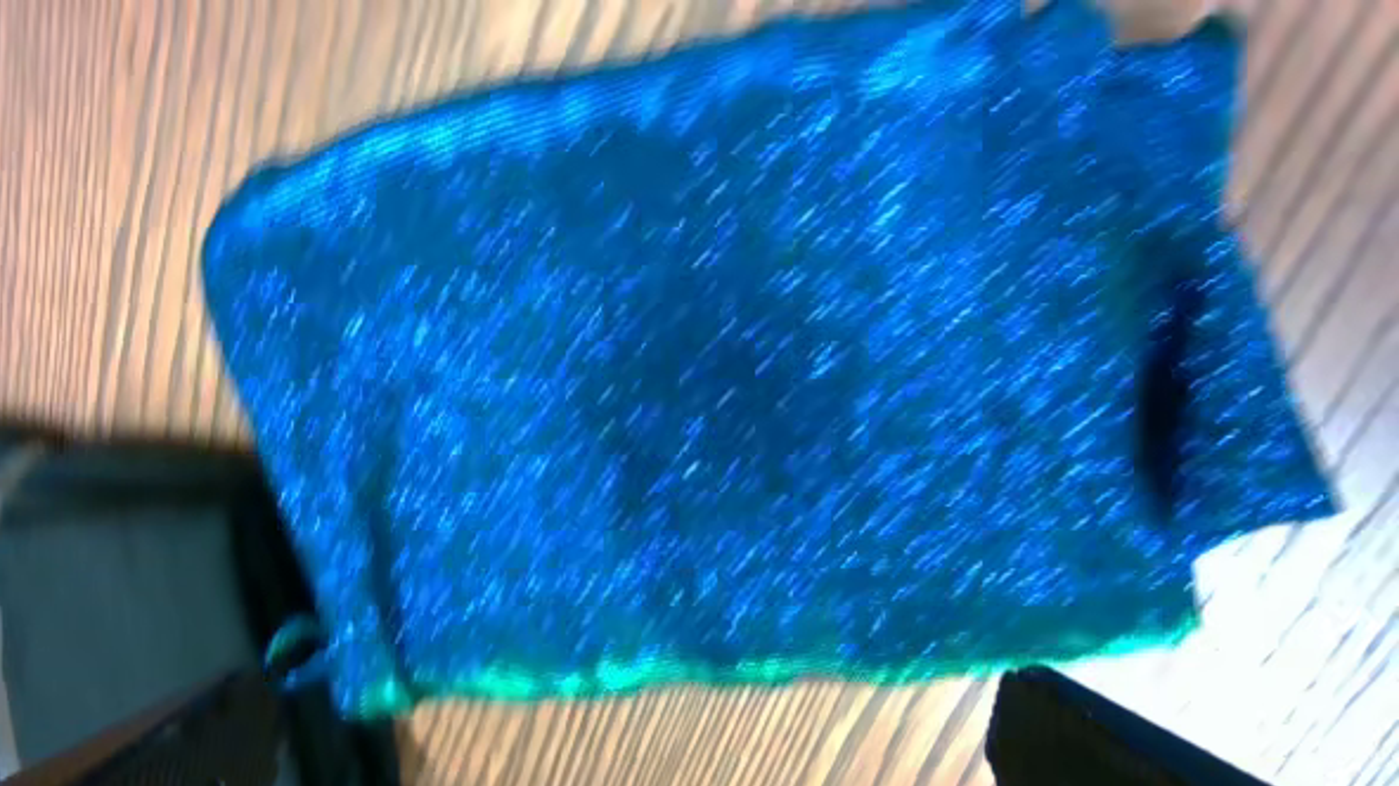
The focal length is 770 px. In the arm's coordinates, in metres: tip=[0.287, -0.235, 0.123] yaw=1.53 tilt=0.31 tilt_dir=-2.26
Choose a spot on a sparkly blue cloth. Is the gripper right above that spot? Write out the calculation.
Sparkly blue cloth: pixel (761, 377)
Going straight down, the gripper lands at: (743, 454)
Gap right in the picture ~ 0.003 m
Gap up in the picture ~ 0.020 m
Picture right, in the arm's axes = (cos(yaw), sin(yaw)) = (cos(1.53), sin(1.53)) = (0.041, 0.999)
Picture up, in the arm's axes = (-sin(yaw), cos(yaw)) = (-0.999, 0.041)
Move = gap right * picture right + gap up * picture up = 0.003 * (0.041, 0.999) + 0.020 * (-0.999, 0.041) = (-0.020, 0.004) m
Target = tip + move = (0.287, -0.235) + (-0.020, 0.004) = (0.267, -0.231) m
Distance to move = sqrt((-0.020)**2 + 0.004**2) = 0.02040 m
Lined up (within 0.02 m)? 0.02040 >= 0.02, so no
